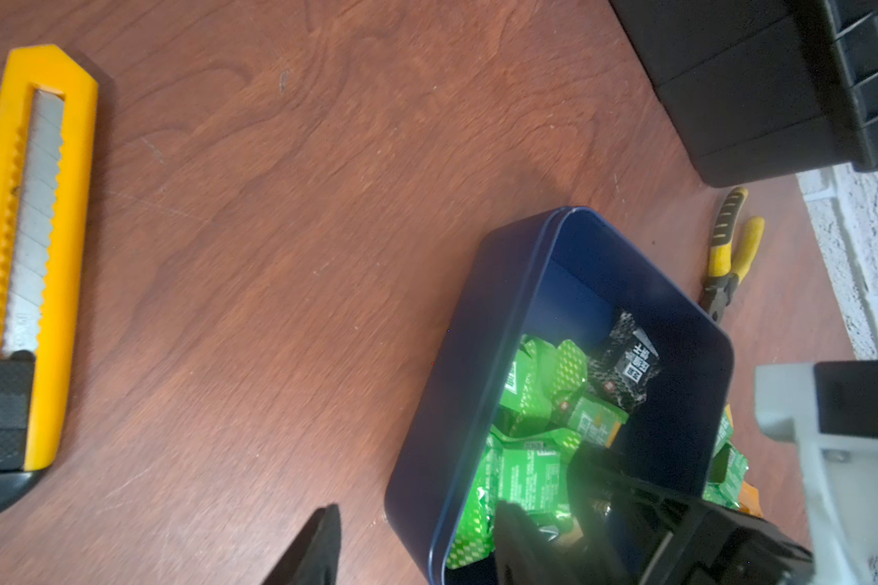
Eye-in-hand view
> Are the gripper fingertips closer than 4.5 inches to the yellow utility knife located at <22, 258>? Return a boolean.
False
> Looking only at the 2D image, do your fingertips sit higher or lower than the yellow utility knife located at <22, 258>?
Lower
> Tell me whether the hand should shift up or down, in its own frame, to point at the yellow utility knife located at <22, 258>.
Up
